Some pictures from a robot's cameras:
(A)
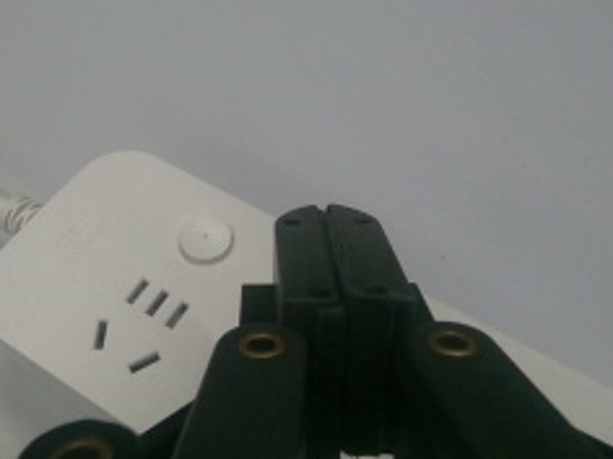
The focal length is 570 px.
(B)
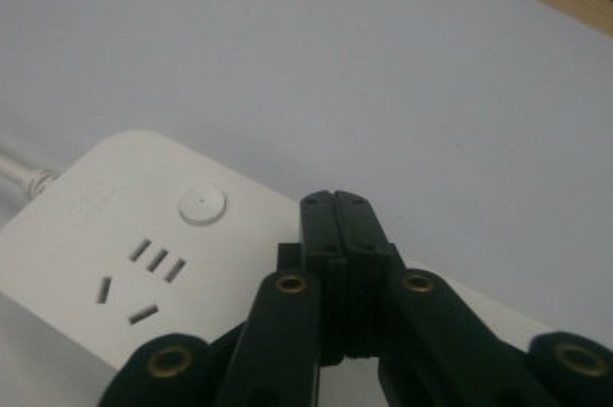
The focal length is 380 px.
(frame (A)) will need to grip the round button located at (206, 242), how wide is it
1.4cm
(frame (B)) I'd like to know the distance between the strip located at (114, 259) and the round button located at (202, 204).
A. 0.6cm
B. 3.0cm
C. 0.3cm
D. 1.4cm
B
